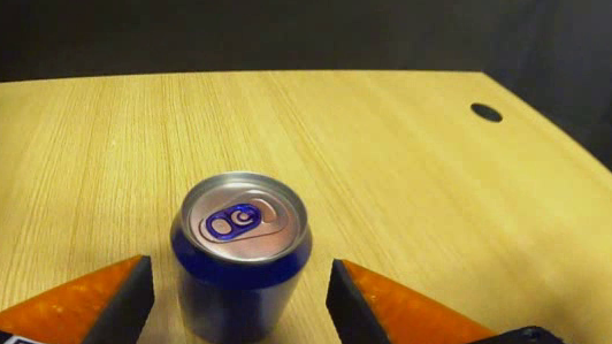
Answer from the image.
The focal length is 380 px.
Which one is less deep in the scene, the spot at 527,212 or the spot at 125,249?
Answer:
Looks like the spot at 125,249.
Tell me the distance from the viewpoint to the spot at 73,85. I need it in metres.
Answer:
0.378 m or so.
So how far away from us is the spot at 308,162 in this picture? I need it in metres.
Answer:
The depth is 0.368 m.
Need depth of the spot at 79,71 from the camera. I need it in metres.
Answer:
I'd say 0.371 m.
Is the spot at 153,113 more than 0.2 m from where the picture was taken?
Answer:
yes
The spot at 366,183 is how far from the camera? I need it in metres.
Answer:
The spot at 366,183 sits about 0.362 m away.
